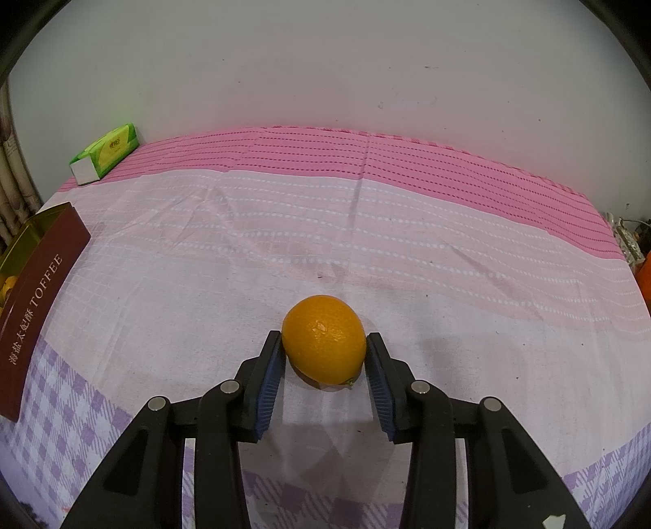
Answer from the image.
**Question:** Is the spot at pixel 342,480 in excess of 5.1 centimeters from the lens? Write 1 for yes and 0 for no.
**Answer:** 1

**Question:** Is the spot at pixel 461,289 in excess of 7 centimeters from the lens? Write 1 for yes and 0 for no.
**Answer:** 1

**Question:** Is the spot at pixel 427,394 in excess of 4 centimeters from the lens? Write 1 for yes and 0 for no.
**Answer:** 1

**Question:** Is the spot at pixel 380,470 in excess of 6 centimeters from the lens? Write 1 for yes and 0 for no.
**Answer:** 1

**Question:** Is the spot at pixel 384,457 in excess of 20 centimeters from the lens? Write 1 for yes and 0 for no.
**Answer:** 0

